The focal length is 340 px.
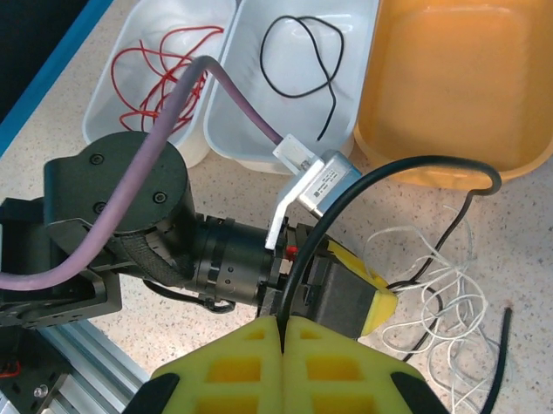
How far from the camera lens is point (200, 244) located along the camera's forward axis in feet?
0.736

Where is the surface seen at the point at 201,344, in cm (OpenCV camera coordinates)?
(-7.9, 14.5, 35.8)

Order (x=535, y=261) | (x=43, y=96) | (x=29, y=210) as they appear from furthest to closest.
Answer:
(x=43, y=96)
(x=535, y=261)
(x=29, y=210)

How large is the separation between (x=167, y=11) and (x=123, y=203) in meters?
0.452

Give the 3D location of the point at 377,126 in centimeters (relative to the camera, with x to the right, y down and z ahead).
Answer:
(10.9, -8.7, 37.0)

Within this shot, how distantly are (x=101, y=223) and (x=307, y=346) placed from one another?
0.099m

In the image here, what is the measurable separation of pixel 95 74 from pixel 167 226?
0.496 m

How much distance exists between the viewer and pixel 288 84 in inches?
16.69

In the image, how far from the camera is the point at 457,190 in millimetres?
333

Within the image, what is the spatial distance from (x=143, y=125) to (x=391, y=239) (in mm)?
346

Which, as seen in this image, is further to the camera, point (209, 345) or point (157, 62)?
point (157, 62)

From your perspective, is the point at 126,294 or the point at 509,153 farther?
the point at 126,294

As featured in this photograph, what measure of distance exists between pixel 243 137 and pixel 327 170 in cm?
22.1

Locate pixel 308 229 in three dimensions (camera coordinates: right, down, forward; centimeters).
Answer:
(2.5, 1.8, 26.5)

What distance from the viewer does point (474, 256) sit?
310 mm

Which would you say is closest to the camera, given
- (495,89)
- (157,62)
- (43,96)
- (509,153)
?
(509,153)

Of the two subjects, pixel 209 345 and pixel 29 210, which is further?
pixel 29 210

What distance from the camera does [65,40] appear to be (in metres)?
0.611

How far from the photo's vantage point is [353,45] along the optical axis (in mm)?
411

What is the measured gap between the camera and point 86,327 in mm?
403

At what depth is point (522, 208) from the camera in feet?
1.020

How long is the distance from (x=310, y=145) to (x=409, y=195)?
0.120 m

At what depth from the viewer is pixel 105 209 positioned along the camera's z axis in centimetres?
13.2
